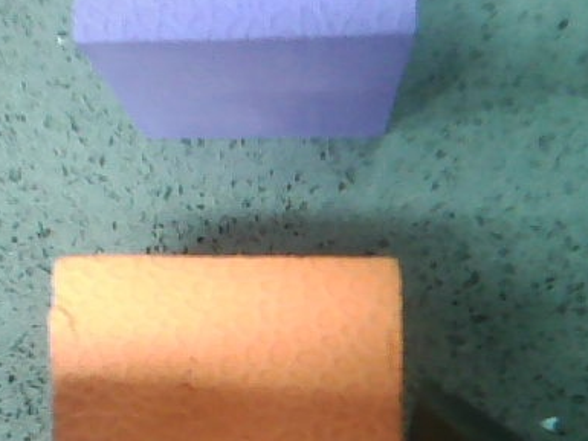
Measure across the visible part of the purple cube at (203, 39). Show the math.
Real span: about 6.0 cm
Opposite edges: (75, 39), (413, 39)
Apparent span = 413 - 75 = 338 px
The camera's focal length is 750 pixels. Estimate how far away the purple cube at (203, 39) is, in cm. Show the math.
Depth = focal length * real span / apparent span = 750 * 6.0 / 338 = 13.3 cm
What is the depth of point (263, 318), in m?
0.124
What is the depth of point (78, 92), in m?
0.200
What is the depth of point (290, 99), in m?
0.160
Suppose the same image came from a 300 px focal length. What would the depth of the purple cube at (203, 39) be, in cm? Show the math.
Depth = focal length * real span / apparent span = 300 * 6.0 / 338 = 5.3 cm
